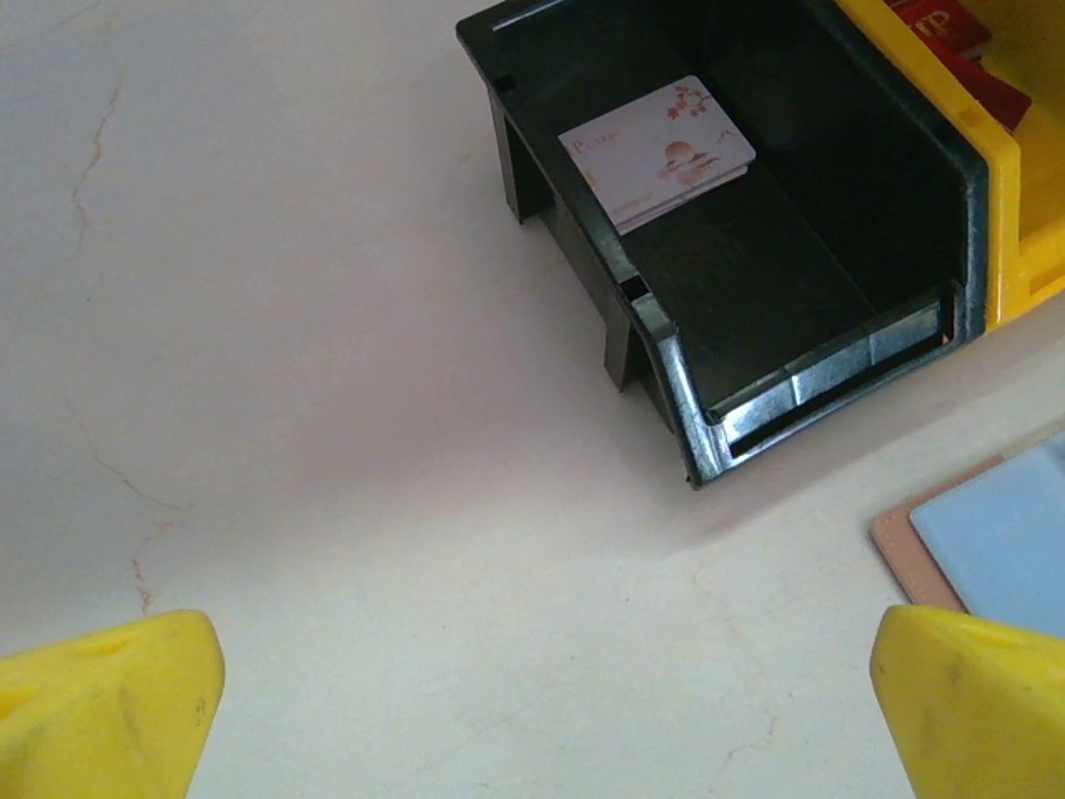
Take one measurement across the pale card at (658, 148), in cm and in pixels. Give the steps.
Actual size ≈ 5.1 cm
Edges: (634, 100), (686, 202)
Size in the image = √((686 − 634)² + (202 − 100)²) = 114 px
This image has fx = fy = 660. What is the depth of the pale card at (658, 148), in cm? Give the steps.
Distance = focal length × actual size ÷ size in the image = 660 × 5.1 ÷ 114 = 29.5 cm
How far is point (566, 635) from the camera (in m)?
0.239
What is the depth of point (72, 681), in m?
0.071
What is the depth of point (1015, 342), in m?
0.260
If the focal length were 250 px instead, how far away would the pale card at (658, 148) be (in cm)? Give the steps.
Distance = focal length × actual size ÷ size in the image = 250 × 5.1 ÷ 114 = 11.2 cm
